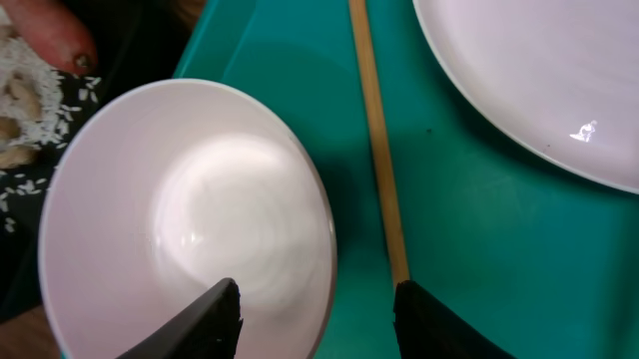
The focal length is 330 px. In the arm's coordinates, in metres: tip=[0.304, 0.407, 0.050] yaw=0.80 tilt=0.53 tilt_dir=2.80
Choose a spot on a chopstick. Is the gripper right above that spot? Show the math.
Chopstick: at (393, 232)
Where the gripper would land: (318, 293)
Gap right in the image ≈ 0.022 m
Gap up in the image ≈ 0.015 m
Image right, in the arm's axes = (cos(yaw), sin(yaw)) = (cos(0.80), sin(0.80)) = (0.697, 0.717)
Image up, in the arm's axes = (-sin(yaw), cos(yaw)) = (-0.717, 0.697)
Move = gap right · image right + gap up · image up = 0.022 · (0.697, 0.717) + 0.015 · (-0.717, 0.697) = (0.005, 0.026) m
Goal = tip + move = (0.304, 0.407) + (0.005, 0.026) = (0.309, 0.433) m
Distance to move = √(0.005² + 0.026²) = 0.026 m
Lined up (within 0.02 m)? 0.026 ≥ 0.02, so no
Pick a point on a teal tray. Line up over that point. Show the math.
Teal tray: at (522, 238)
Where the gripper would land: (318, 293)
Gap right in the image ≈ 0.072 m
Gap up in the image ≈ 0.012 m
Image right, in the arm's axes = (cos(yaw), sin(yaw)) = (cos(0.80), sin(0.80)) = (0.697, 0.717)
Image up, in the arm's axes = (-sin(yaw), cos(yaw)) = (-0.717, 0.697)
Move = gap right · image right + gap up · image up = 0.072 · (0.697, 0.717) + 0.012 · (-0.717, 0.697) = (0.042, 0.060) m
Goal = tip + move = (0.304, 0.407) + (0.042, 0.060) = (0.346, 0.467) m
Distance to move = √(0.042² + 0.060²) = 0.073 m
Lined up already (within 0.02 m)? 0.073 ≥ 0.02, so no
